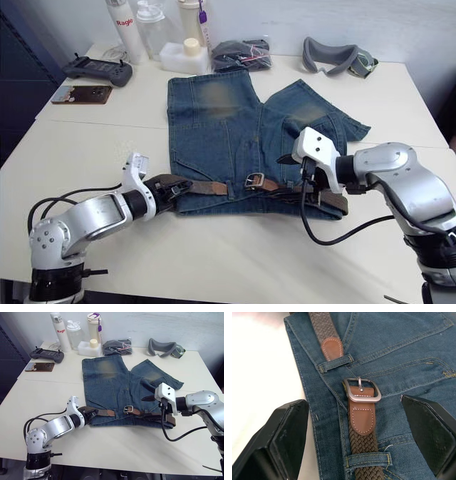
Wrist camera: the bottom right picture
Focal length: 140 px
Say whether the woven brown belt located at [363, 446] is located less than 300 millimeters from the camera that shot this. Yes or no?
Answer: Yes
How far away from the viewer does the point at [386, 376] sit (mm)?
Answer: 190 millimeters
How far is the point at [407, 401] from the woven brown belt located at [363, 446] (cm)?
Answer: 7.2 centimeters
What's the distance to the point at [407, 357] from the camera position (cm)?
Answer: 20.7 centimeters
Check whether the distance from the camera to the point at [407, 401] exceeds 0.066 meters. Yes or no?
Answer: Yes
